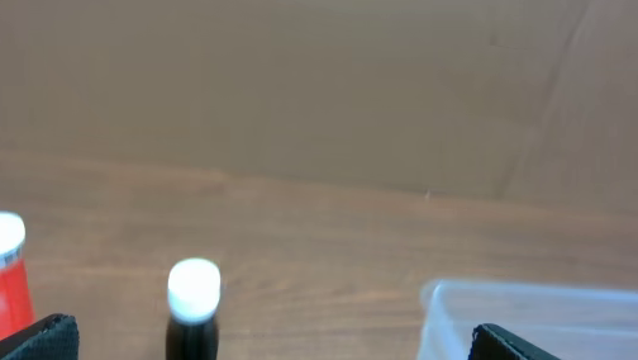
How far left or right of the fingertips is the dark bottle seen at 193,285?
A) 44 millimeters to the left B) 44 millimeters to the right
A
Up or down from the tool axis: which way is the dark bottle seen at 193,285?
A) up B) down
B
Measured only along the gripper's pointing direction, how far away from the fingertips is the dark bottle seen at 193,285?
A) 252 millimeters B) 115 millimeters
B
